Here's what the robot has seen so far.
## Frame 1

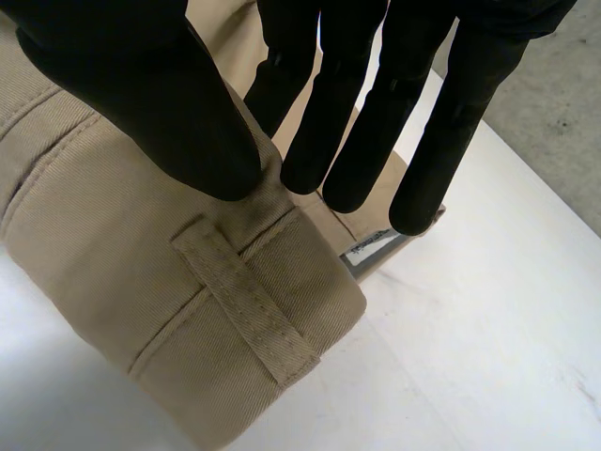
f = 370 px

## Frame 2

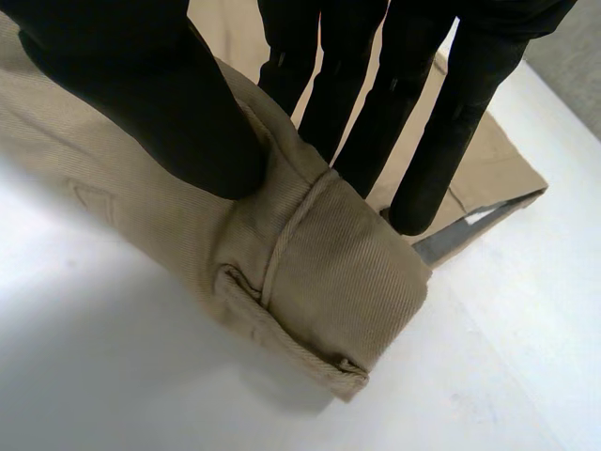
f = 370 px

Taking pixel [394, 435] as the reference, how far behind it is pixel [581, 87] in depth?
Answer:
16.3 inches
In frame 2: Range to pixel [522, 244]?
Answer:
11.4 inches
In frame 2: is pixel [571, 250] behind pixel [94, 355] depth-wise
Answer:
Yes
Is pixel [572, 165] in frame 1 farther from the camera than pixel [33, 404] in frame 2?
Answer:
Yes
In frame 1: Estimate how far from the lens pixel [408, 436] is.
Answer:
7.8 inches
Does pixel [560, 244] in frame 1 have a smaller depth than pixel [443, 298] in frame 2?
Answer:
No
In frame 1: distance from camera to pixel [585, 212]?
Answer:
23.1 inches
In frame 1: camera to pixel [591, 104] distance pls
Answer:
21.6 inches
